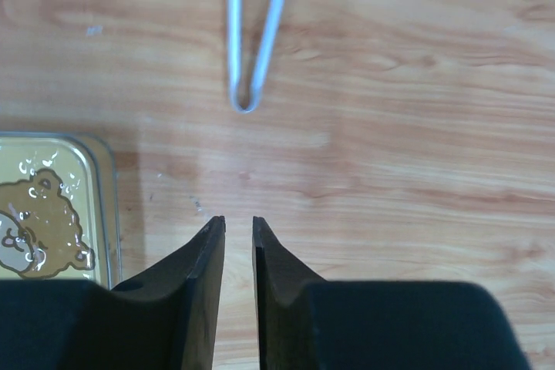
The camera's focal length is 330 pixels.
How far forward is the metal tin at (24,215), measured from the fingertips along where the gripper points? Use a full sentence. Depth-wise, along the approach, the metal tin at (24,215) lies in front of the fingers by 1.8 cm.
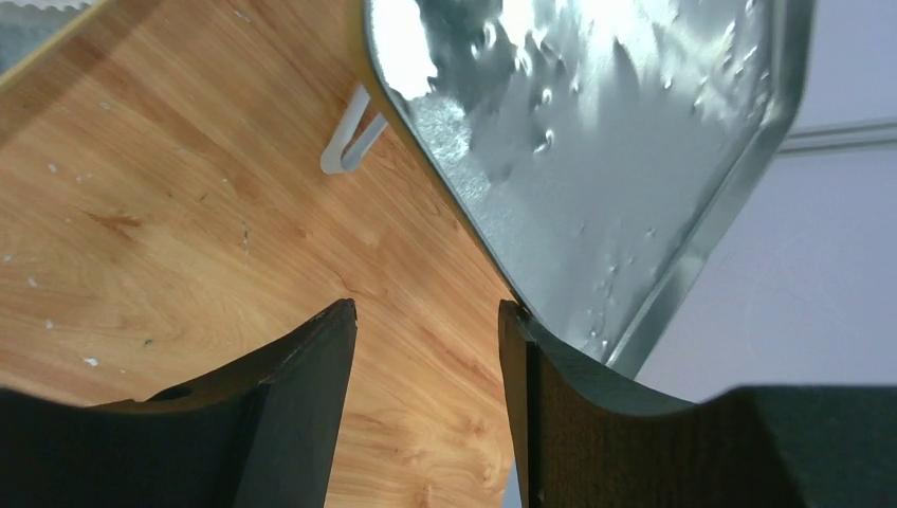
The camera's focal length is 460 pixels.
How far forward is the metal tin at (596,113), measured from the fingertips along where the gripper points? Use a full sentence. Depth-wise, along the approach, the metal tin at (596,113) lies in front of the fingers by 3.0 cm.
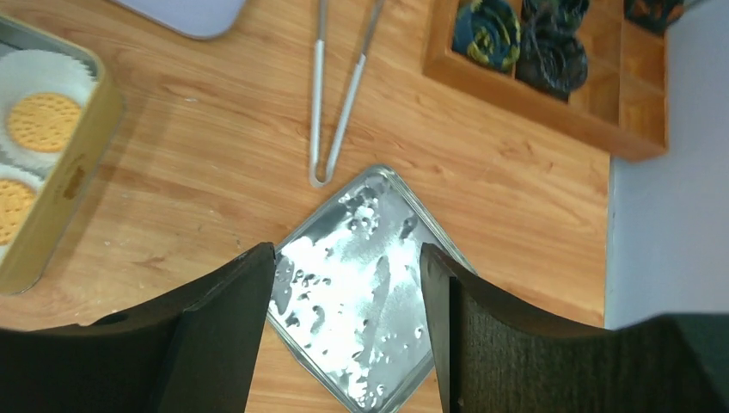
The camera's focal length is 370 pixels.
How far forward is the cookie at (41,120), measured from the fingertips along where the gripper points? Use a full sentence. Depth-wise, along the approach, the cookie at (41,120) lies in front of the fingers by 14.8 cm.
